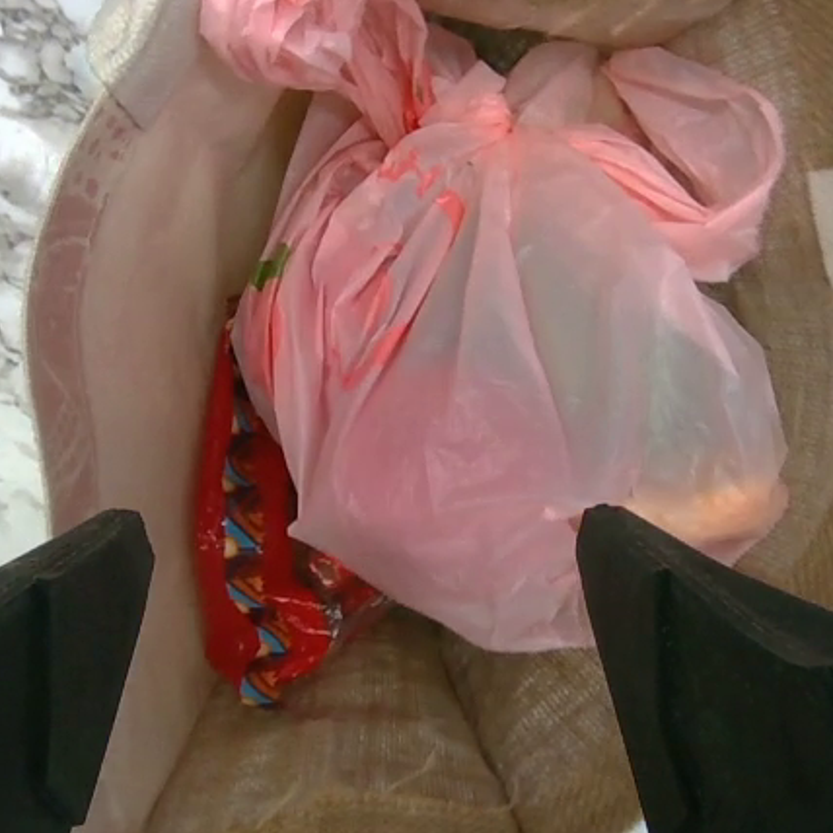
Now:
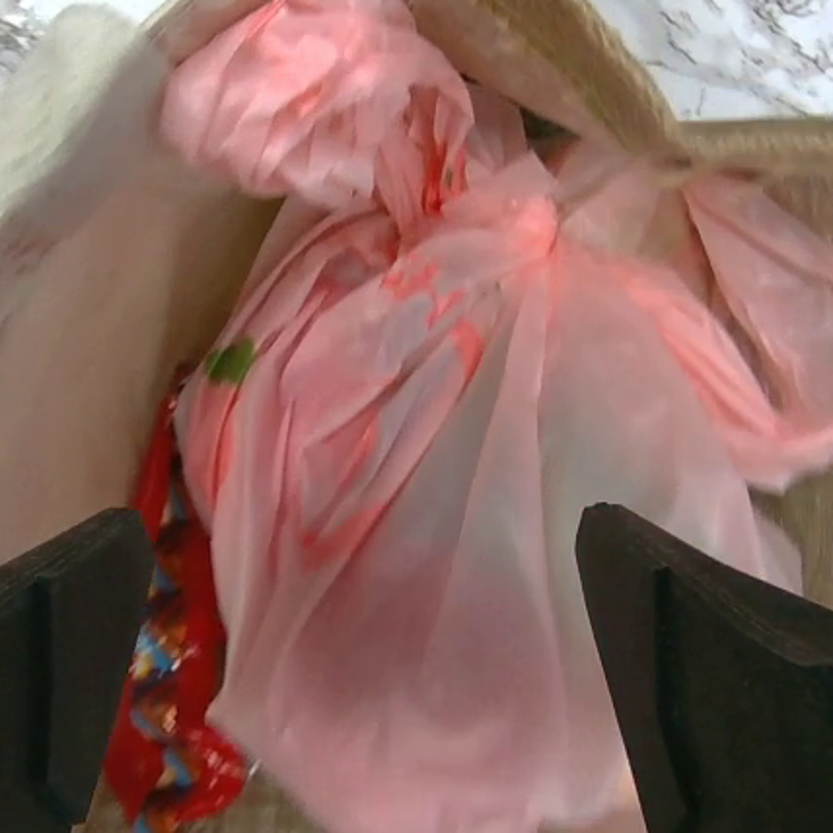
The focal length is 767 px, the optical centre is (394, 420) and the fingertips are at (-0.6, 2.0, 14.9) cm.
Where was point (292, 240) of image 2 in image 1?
[307, 169]
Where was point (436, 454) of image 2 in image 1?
[439, 286]
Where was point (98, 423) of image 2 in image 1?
[174, 332]
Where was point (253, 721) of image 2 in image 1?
[324, 500]
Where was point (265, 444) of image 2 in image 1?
[306, 316]
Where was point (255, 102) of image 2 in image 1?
out of view
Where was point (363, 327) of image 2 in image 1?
[368, 208]
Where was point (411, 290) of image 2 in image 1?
[401, 172]
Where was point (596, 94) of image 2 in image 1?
out of view
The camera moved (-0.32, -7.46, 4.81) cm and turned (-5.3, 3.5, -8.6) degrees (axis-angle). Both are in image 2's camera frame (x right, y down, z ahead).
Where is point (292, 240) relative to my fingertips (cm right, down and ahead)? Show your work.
Match in image 1: (307, 169)
Lens distortion: small
Corrected for the turn = (307, 169) rotated by (5.3, -3.5, 8.6) degrees = (301, 71)
Disparity in y = 71 - 240 = -169 px
Pixels from centre = 71 - 420 = -349 px
Depth = (focal length × move down - pixels from centre × move ahead) / disparity = (767 × (-7.46) - (-349) × 4.81) / (-169) = (-5721.82 - (-1678.69)) / (-169) = -4043.13 / (-169) = 23.9 cm
Right of the camera = (x - centre x) × depth / focal length = (292 - 394) × 23.9 / 767 = -3.2 cm
Down from the camera = (y - centre y) × depth / focal length = (240 - 420) × 23.9 / 767 = -5.6 cm
Offset = (right, down, depth) - fingertips = (-3.2, -5.6, 23.9) - (-0.6, 2.0, 14.9) = (-2.6, -7.6, 9.0) cm
Between the fingers? no
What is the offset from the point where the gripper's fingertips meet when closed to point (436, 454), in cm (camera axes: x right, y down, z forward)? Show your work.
Match in image 1: (439, 286)
Lens distortion: small
Corrected for the turn = (439, 286) rotated by (5.3, -3.5, 8.6) degrees = (418, 217)
Disparity in y = 217 - 454 = -237 px
Pixels from centre = 217 - 420 = -203 px
Depth = (focal length × move down - pixels from centre × move ahead) / disparity = (767 × (-7.46) - (-203) × 4.81) / (-237) = (-5721.82 - (-976.43)) / (-237) = -4745.39 / (-237) = 20.0 cm
Right of the camera = (x - centre x) × depth / focal length = (436 - 394) × 20.0 / 767 = 1.1 cm
Down from the camera = (y - centre y) × depth / focal length = (454 - 420) × 20.0 / 767 = 0.9 cm
Offset = (right, down, depth) - fingertips = (1.1, 0.9, 20.0) - (-0.6, 2.0, 14.9) = (1.7, -1.1, 5.1) cm
Between the fingers? no
